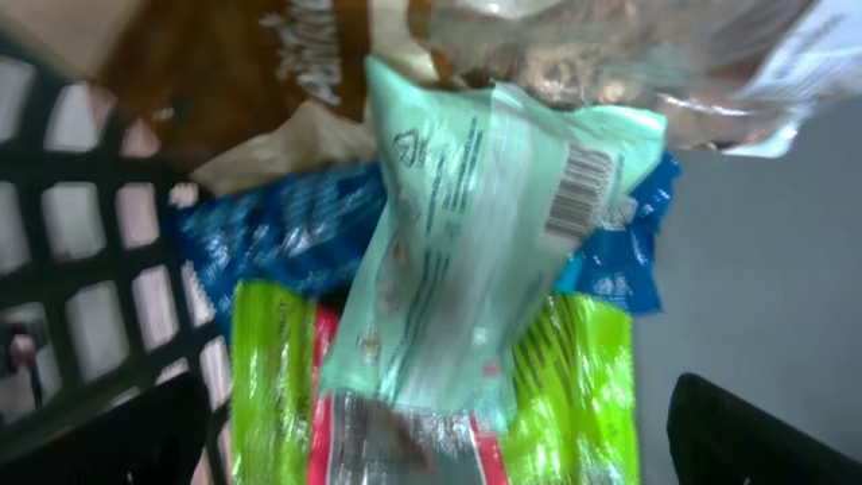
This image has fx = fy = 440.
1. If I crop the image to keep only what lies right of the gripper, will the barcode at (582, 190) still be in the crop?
Yes
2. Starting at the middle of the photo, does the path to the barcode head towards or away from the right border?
Towards
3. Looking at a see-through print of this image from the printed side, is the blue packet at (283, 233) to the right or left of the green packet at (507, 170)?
Left
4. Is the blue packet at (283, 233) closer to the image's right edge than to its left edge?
No
